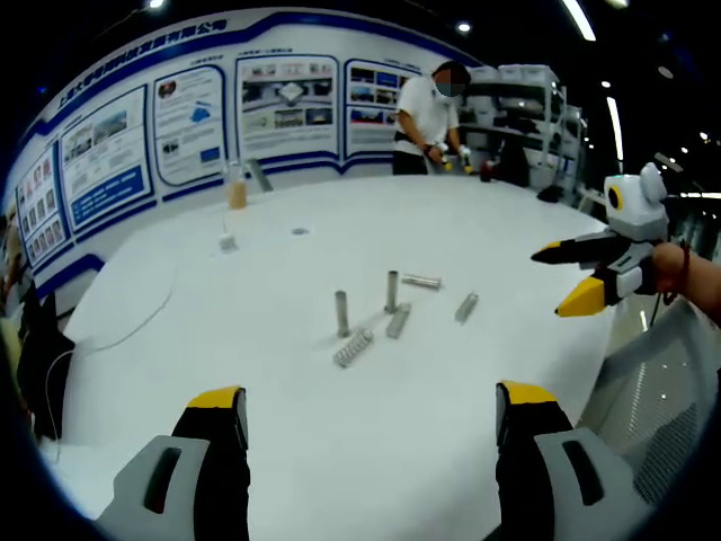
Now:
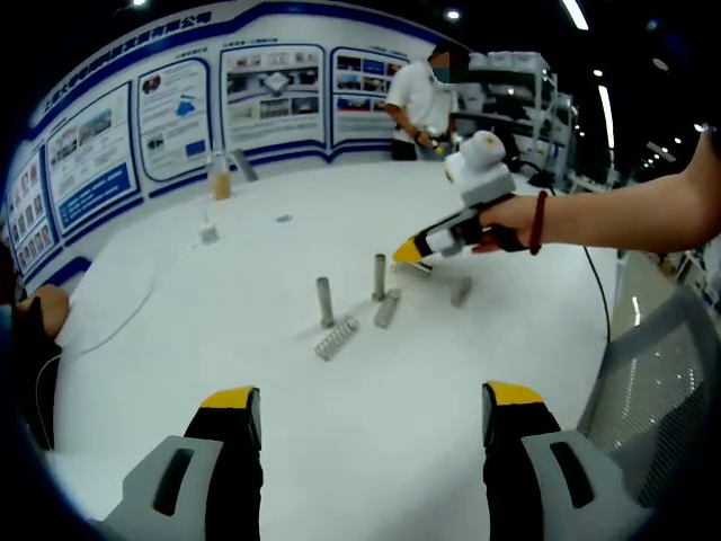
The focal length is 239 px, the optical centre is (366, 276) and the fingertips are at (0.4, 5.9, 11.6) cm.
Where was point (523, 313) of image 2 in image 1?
[526, 324]
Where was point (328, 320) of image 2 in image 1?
[343, 331]
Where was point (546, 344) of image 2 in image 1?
[547, 354]
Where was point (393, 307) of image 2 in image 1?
[404, 319]
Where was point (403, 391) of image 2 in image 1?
[414, 396]
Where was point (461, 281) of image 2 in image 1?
[468, 295]
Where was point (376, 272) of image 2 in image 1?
[389, 287]
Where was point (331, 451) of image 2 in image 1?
[345, 451]
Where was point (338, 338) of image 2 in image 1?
[354, 348]
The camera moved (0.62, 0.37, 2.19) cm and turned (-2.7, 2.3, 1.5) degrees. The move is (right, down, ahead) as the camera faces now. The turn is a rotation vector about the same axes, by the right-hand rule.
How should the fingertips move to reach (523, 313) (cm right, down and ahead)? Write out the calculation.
In image 1: (526, 324)
Lens distortion: too large to triangulate
Depth ~ 25.7 cm
Right of the camera ~ 20.1 cm
Down from the camera ~ 4.8 cm
Offset = (right, down, depth) - fingertips = (20.1, 4.8, 25.7) - (0.4, 5.9, 11.6) = (19.7, -1.1, 14.1) cm
Would closing now pinch that exact spot? no
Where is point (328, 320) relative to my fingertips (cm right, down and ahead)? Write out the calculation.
In image 1: (343, 331)
Lens distortion: small
Corrected for the turn = (343, 331) rotated by (2.7, -2.3, -1.5) degrees = (335, 320)
Shift in x = 335 - 328 = 7 px, too small to triangulate
Depth ~ 24.4 cm
Right of the camera ~ -4.0 cm
Down from the camera ~ 4.6 cm
Offset = (right, down, depth) - fingertips = (-4.0, 4.6, 24.4) - (0.4, 5.9, 11.6) = (-4.4, -1.3, 12.8) cm
Would closing now pinch that exact spot? no
